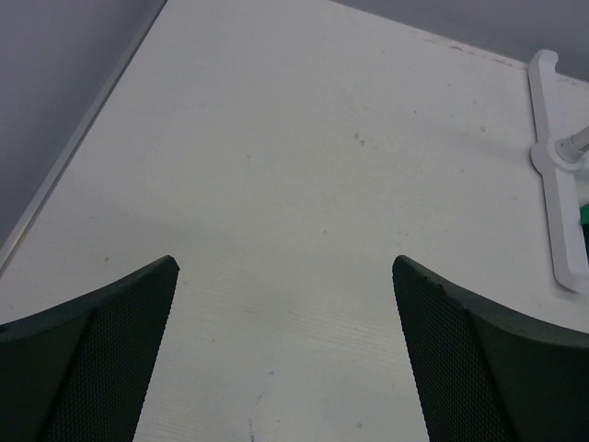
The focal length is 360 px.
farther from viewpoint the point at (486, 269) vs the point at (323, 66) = The point at (323, 66).
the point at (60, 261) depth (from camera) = 34 cm.
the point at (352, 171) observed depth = 43 cm.
